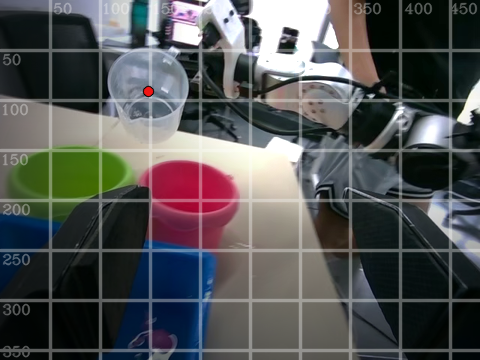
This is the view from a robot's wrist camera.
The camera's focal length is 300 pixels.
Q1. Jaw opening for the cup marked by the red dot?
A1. Best guess: 9.3 centimetres.

